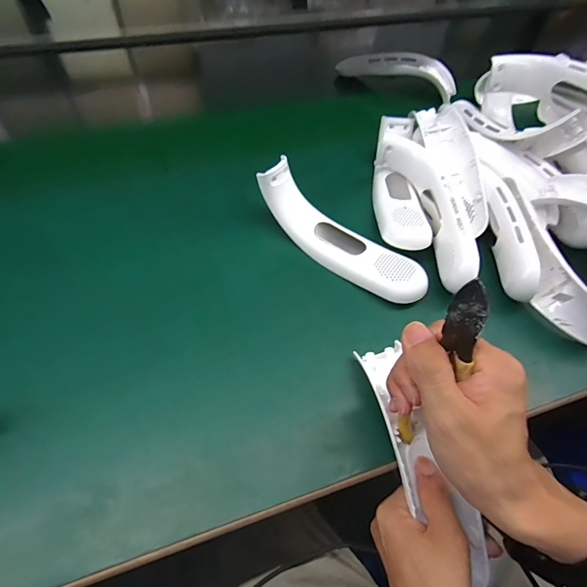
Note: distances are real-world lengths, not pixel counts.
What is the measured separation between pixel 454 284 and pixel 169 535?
0.313m

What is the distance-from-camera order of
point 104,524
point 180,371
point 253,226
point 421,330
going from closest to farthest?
point 421,330
point 104,524
point 180,371
point 253,226

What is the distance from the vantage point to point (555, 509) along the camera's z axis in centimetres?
20.6

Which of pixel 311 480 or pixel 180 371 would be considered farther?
pixel 180 371

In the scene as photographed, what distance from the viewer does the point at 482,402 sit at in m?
0.203

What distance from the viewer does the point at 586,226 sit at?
0.389m

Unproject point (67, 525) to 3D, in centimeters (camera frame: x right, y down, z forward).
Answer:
(-15.1, 15.5, 25.1)

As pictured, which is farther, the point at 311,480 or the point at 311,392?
the point at 311,392

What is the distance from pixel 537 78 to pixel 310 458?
19.43 inches

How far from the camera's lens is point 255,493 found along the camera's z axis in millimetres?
264

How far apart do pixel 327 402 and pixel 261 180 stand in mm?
226

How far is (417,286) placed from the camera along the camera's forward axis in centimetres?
35.8

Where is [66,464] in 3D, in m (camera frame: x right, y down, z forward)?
(-0.165, 0.124, 0.273)

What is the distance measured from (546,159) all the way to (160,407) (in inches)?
19.30

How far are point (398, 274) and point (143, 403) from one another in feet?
0.841

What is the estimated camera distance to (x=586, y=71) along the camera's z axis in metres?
0.403

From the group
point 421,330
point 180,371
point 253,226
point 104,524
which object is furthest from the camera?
point 253,226

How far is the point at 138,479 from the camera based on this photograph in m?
0.272

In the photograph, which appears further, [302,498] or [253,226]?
[253,226]

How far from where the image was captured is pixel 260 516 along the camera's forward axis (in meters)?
0.260

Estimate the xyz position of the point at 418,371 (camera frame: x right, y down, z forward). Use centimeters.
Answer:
(7.0, 4.4, 21.0)

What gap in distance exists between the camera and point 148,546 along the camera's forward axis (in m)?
0.247

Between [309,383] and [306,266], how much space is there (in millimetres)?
128
